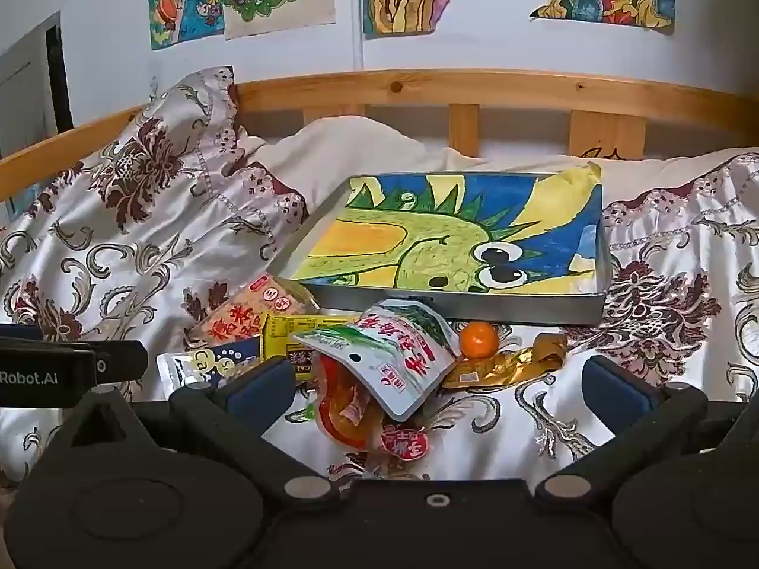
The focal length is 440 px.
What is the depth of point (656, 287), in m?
0.410
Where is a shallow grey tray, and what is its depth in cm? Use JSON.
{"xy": [463, 308], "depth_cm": 40.6}
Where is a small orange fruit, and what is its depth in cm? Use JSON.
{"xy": [478, 338], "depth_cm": 36.4}
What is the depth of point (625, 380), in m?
0.101
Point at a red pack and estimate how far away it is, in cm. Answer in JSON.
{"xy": [363, 414], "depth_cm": 27.3}
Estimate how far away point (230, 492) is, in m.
0.050
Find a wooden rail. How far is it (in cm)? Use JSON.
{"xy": [493, 88], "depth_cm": 63.6}
